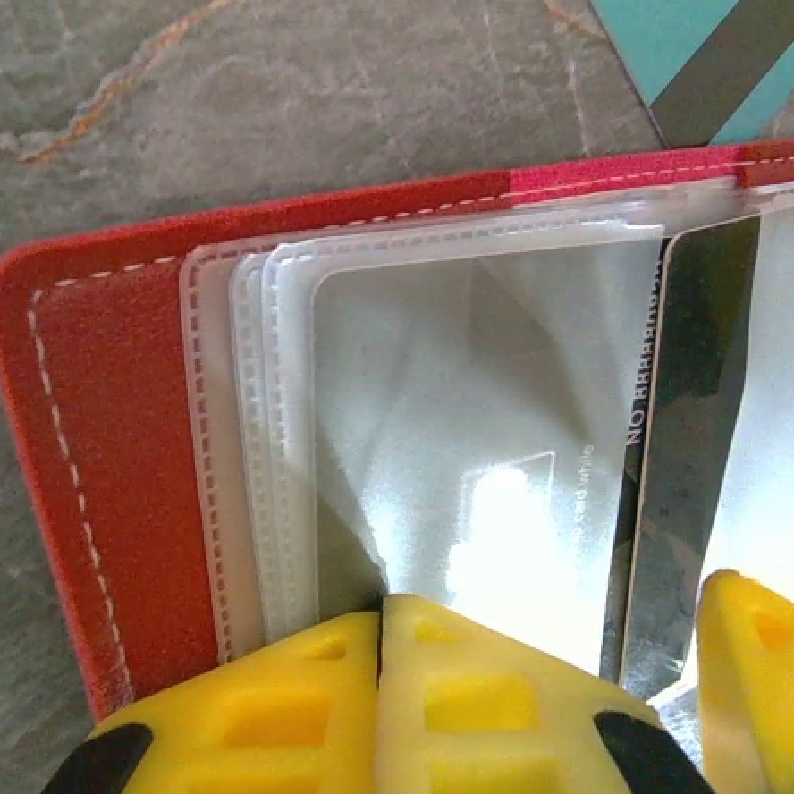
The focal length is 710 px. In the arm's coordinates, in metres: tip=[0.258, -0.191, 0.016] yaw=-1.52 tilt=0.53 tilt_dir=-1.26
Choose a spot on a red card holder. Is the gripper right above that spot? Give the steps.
Red card holder: pixel (79, 310)
Where the gripper would land: (364, 607)
Gap right in the picture ≈ -0.032 m
Gap up in the picture ≈ 0.048 m
Picture right, in the arm's axes = (cos(yaw), sin(yaw)) = (cos(-1.52), sin(-1.52)) = (0.051, -0.999)
Picture up, in the arm's axes = (-sin(yaw), cos(yaw)) = (0.999, 0.051)
Move = gap right × picture right + gap up × picture up = -0.032 × (0.051, -0.999) + 0.048 × (0.999, 0.051) = (0.046, 0.034) m
New position = tip + move = (0.258, -0.191) + (0.046, 0.034) = (0.304, -0.157) m
Length of the move = √(0.046² + 0.034²) = 0.057 m
Lined up (within 0.02 m)? 0.057 ≥ 0.02, so no
